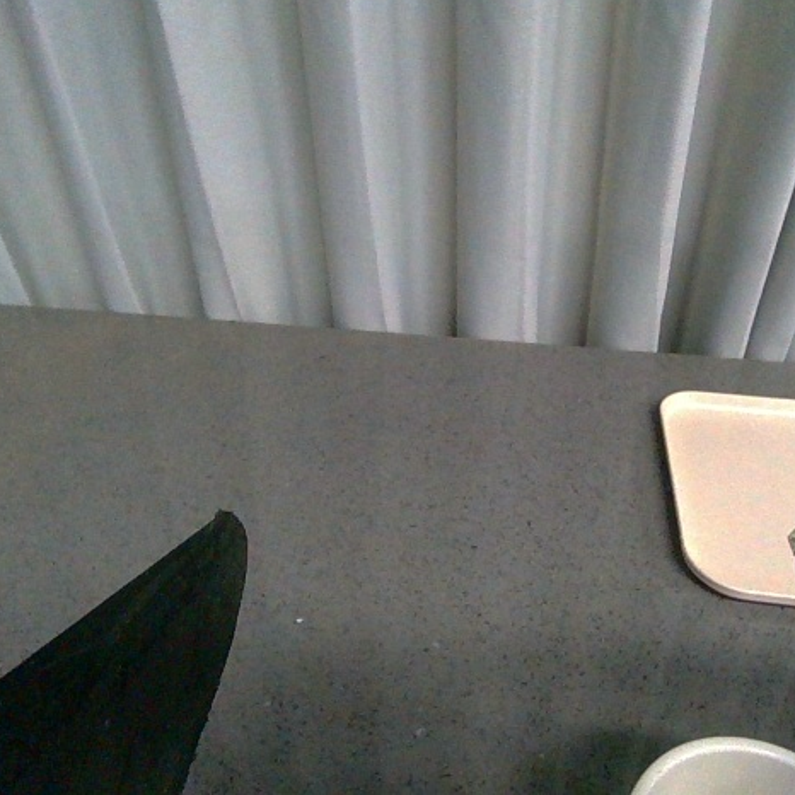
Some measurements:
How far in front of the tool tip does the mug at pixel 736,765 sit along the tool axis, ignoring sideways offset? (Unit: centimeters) Estimated 7.1 centimeters.
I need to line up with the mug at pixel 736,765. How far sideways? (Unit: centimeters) 9.5 centimeters right.
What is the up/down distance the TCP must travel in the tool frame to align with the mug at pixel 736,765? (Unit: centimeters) Move 17.4 centimeters down.
